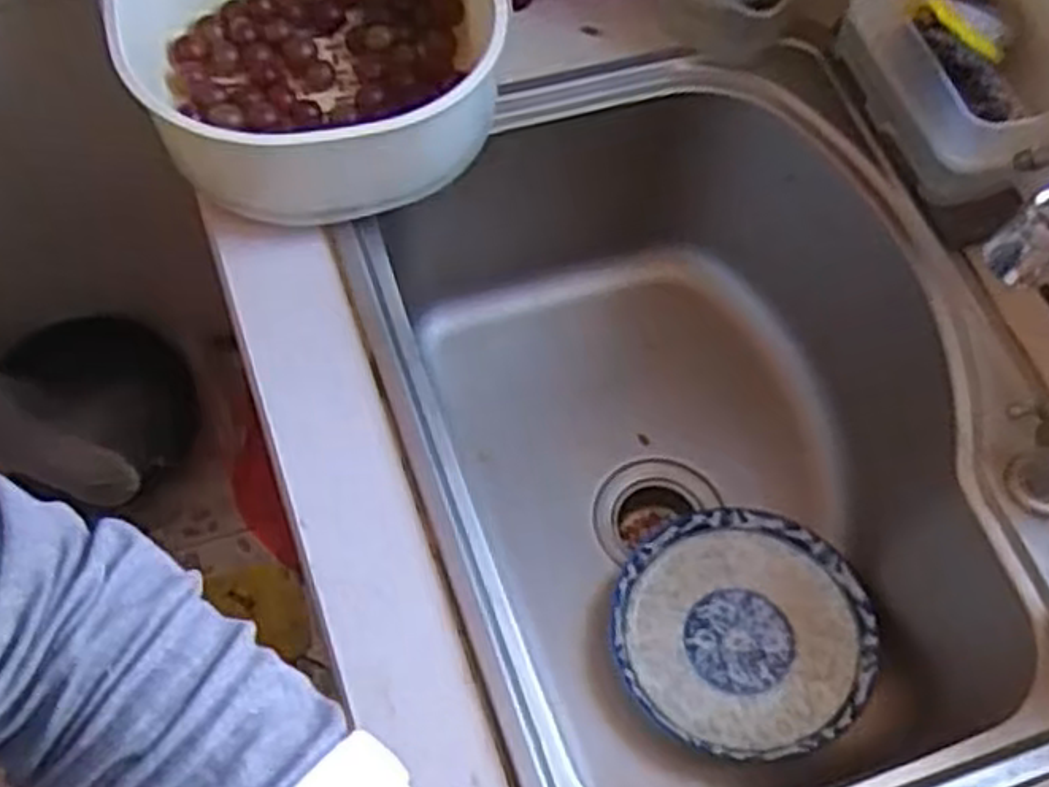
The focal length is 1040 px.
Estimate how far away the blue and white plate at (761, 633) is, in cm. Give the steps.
Endpoints: (610, 633), (880, 635)
Real span: about 20.7 cm
Span in the image = sqrt((880 - 610)^2 + (635 - 633)^2) = 270 px
Distance from the camera = focal length * real span / span in the image = 1040 * 20.7 / 270 = 79.7 cm
